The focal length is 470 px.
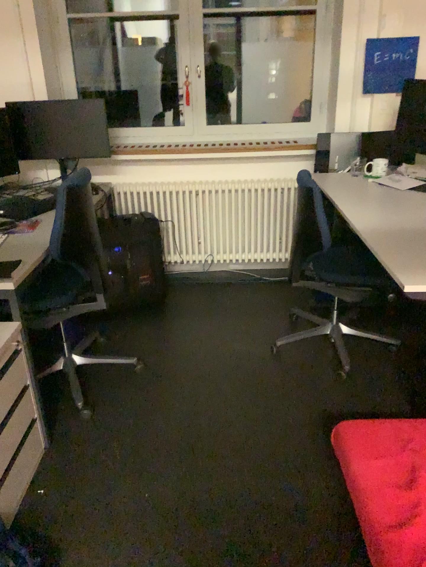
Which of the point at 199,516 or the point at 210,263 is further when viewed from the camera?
the point at 210,263

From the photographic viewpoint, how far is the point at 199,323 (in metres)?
2.89

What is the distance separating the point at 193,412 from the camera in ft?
7.07

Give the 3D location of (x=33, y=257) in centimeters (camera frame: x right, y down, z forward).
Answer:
(-71, -8, 188)

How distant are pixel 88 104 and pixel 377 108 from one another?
1.71 meters

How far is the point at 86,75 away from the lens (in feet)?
11.2

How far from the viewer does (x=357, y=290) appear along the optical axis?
7.84 feet

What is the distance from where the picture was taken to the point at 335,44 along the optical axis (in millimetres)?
2969

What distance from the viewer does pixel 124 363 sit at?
8.03ft

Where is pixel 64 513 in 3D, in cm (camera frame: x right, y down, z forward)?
(-52, 84, 167)

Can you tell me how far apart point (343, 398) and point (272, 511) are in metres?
0.72

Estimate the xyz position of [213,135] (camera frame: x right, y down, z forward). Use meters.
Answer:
(0.01, -0.97, 3.21)

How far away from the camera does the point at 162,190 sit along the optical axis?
131 inches

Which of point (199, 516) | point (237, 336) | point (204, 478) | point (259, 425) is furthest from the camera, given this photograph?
point (237, 336)

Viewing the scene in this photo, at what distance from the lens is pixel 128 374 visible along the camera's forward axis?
243 cm

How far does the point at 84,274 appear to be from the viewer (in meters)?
2.18

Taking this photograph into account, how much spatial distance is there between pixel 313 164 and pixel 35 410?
2.04 meters

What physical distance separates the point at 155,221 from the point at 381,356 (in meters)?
1.57

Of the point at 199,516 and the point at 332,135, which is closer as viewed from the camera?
the point at 199,516

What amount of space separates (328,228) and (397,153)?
0.57m

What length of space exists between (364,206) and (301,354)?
2.89 feet

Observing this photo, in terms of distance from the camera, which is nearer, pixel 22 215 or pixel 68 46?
pixel 22 215

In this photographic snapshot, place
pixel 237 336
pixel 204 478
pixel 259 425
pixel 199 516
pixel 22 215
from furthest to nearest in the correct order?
pixel 237 336 → pixel 22 215 → pixel 259 425 → pixel 204 478 → pixel 199 516
